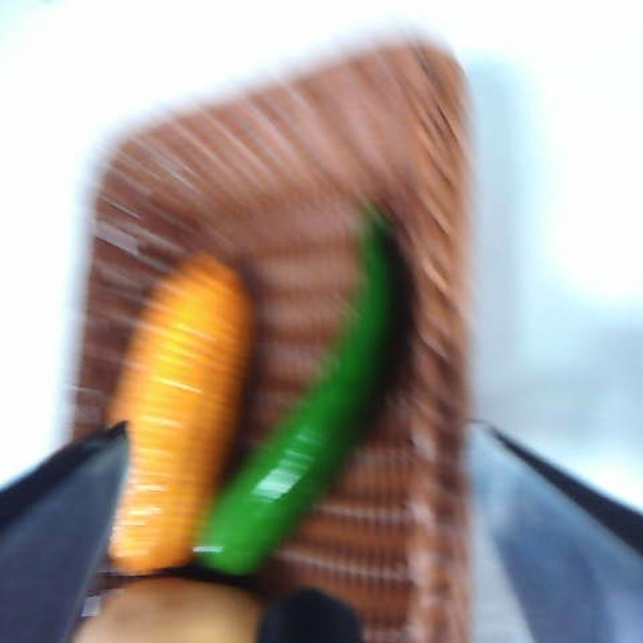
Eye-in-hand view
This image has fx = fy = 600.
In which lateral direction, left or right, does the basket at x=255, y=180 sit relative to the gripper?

My answer: left.

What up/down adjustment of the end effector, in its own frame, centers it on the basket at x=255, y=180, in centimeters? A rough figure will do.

Go 3 centimeters up.

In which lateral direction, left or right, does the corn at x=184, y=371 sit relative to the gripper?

My answer: left.

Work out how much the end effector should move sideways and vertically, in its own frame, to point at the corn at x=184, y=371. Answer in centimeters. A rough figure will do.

Move 5 centimeters left and 4 centimeters down.

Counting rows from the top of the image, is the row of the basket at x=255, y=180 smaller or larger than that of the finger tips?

The row number is smaller for the basket at x=255, y=180.

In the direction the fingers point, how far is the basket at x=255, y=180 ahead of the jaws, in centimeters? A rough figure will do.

19 centimeters more.

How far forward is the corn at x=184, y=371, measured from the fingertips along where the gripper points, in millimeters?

Still 131 millimeters.

